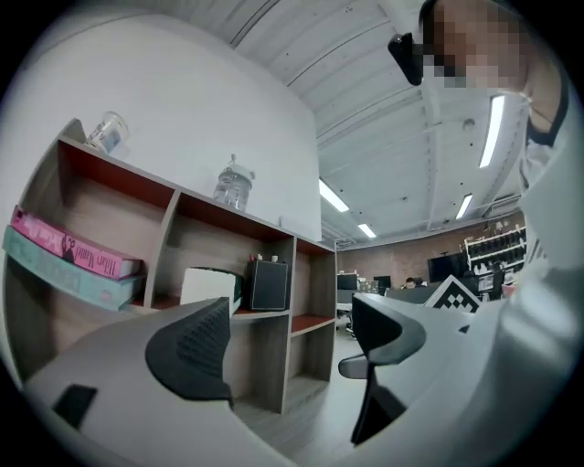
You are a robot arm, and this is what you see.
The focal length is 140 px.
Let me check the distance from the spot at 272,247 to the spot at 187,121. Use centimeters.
The distance is about 53.9 centimeters.
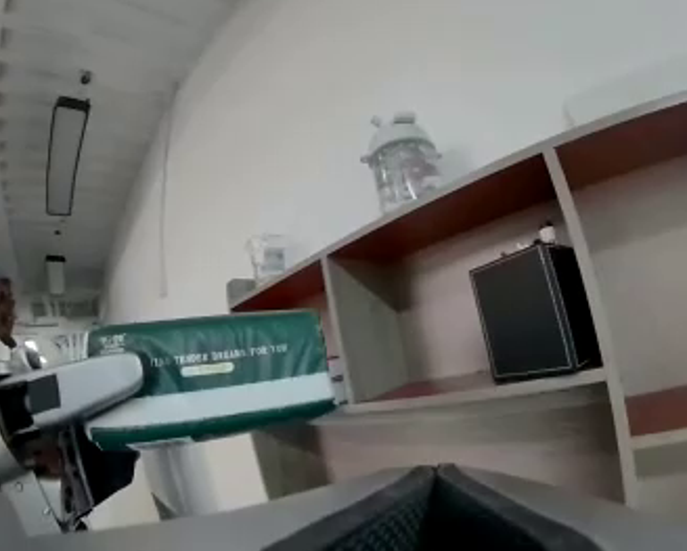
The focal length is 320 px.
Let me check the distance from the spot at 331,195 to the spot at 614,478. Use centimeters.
The distance is about 67.8 centimeters.
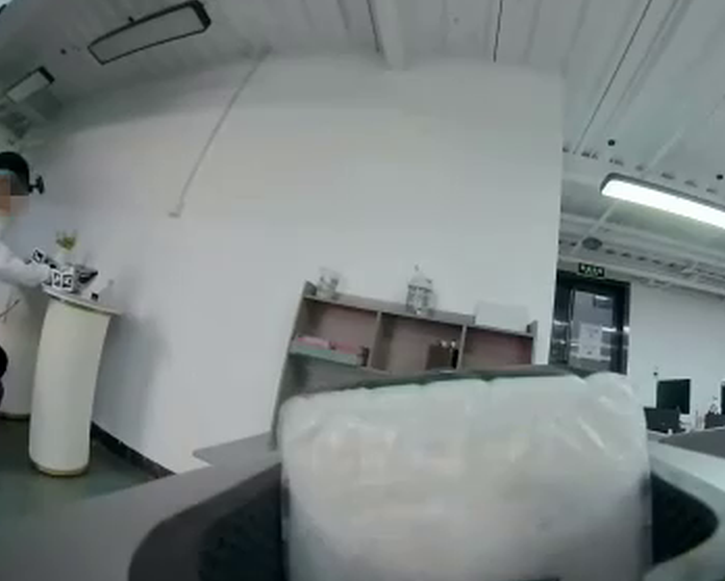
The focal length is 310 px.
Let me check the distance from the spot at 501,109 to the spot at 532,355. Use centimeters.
The distance is about 130.3 centimeters.
